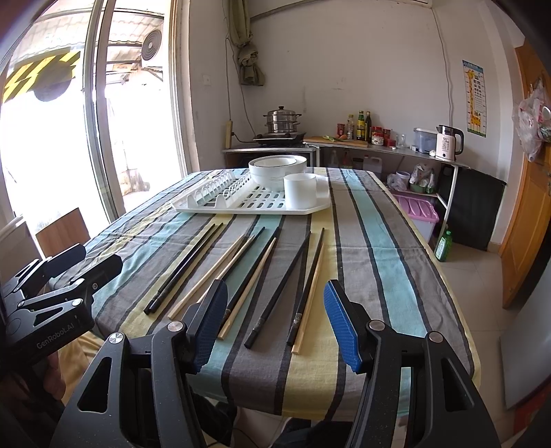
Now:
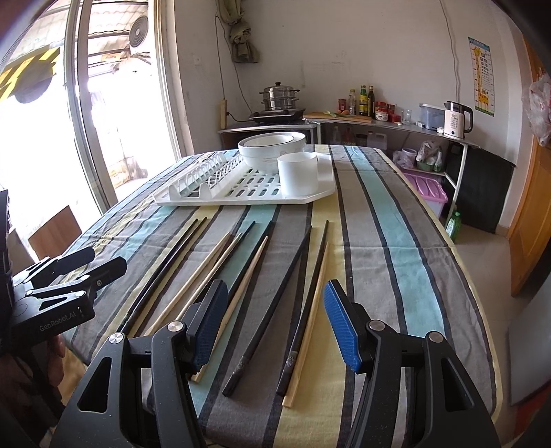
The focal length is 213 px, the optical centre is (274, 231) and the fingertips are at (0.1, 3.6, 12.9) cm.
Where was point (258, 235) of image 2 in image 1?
[268, 237]
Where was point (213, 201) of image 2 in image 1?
[228, 210]
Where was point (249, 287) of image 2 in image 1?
[263, 272]
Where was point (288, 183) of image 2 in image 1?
[291, 198]
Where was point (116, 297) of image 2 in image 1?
[144, 281]
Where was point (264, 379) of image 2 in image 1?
[275, 337]
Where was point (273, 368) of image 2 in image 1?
[282, 327]
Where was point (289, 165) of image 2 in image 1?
[293, 183]
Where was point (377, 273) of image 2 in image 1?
[362, 265]
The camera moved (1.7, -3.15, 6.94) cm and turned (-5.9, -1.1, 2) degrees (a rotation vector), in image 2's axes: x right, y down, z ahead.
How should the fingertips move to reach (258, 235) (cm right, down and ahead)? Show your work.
In image 1: (268, 237)
Lens distortion: small
Corrected for the turn = (268, 237) rotated by (5.9, 1.1, -2) degrees = (272, 215)
Disparity in y = 215 - 235 = -20 px
Pixels from centre = 215 - 231 = -16 px
Depth = (focal length * move down - pixels from centre * move ahead) / disparity = (213 * (-3.15) - (-16) * 6.94) / (-20) = (-670.95 - (-111.04)) / (-20) = -559.91 / (-20) = 28.0 cm
Right of the camera = (x - centre x) * depth / focal length = (258 - 274) * 28.0 / 213 = -2.1 cm
Down from the camera = (y - centre y) * depth / focal length = (235 - 231) * 28.0 / 213 = 0.5 cm
From the fingertips = (right, down, depth) - fingertips = (-2.1, 0.5, 28.0) - (0.1, 3.6, 12.9) = (-2.2, -3.1, 15.1) cm
Between the fingers? no
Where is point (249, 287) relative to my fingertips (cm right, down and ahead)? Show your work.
In image 1: (263, 272)
Lens distortion: small
Corrected for the turn = (263, 272) rotated by (5.9, 1.1, -2) degrees = (268, 250)
Disparity in y = 250 - 287 = -37 px
Pixels from centre = 250 - 231 = 19 px
Depth = (focal length * move down - pixels from centre * move ahead) / disparity = (213 * (-3.15) - 19 * 6.94) / (-37) = (-670.95 - 131.86) / (-37) = -802.81 / (-37) = 21.7 cm
Right of the camera ≈ -2.6 cm
Down from the camera ≈ 5.9 cm
From the fingertips = (right, down, depth) - fingertips = (-2.6, 5.9, 21.7) - (0.1, 3.6, 12.9) = (-2.7, 2.3, 8.8) cm
Between the fingers? no
